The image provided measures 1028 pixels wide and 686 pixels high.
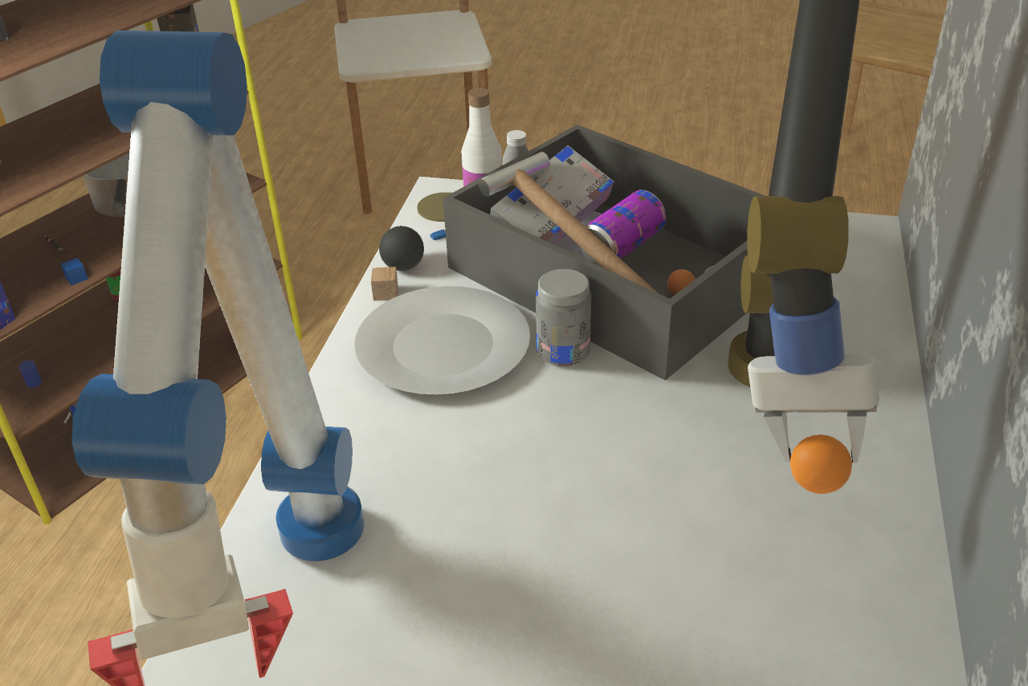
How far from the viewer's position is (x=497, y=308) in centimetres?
145.8

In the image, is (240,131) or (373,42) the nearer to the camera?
(373,42)

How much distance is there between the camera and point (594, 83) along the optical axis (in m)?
3.924

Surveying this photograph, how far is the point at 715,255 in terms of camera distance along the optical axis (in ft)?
5.143

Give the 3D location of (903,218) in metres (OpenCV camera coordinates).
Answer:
(0.599, -0.192, 1.603)

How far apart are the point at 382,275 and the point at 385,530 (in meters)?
0.455

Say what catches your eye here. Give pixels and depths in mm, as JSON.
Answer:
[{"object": "hammer", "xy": [556, 211], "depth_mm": 1432}, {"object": "ball", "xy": [679, 280], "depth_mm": 1459}]

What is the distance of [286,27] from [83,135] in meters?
2.467

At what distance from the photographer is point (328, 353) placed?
4.626 feet

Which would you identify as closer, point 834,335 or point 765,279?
point 834,335

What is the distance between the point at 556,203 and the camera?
143.9 centimetres

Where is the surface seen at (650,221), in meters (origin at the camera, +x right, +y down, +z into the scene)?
(0.191, -0.170, 1.456)

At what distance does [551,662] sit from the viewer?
1.020 meters

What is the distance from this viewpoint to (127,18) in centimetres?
202.8

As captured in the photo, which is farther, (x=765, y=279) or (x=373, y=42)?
(x=373, y=42)

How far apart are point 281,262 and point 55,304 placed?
24.44 inches

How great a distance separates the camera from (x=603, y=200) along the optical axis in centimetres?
155.2

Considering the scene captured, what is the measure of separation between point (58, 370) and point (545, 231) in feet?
4.386
